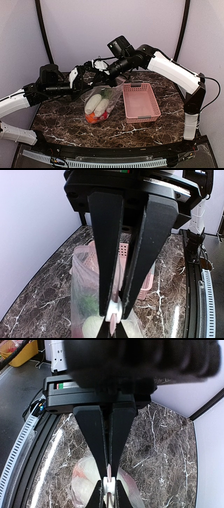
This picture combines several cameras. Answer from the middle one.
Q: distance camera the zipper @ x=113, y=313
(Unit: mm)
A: around 71 millimeters
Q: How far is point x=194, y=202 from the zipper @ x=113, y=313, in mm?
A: around 97 millimeters
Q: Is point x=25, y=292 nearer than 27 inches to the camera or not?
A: yes
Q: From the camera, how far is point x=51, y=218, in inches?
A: around 25.5 inches
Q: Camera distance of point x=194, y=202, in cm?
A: around 6.7 centimeters
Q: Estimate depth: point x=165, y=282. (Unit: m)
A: around 0.423 meters
